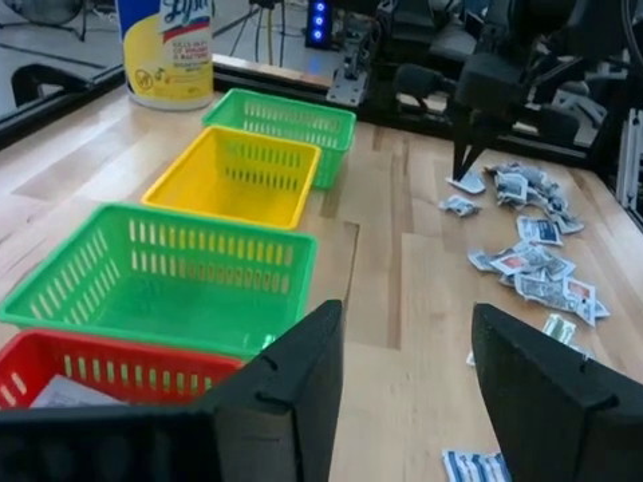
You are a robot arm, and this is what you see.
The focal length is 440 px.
<question>Can you tell me whether the green bin located at [162, 276] or the red bin located at [22, 380] is closer to the gripper's fingertips?</question>
<answer>red bin</answer>
<question>Which one, the white packet or the yellow bin located at [231, 174], is closer to the gripper's fingertips?</question>
<answer>white packet</answer>
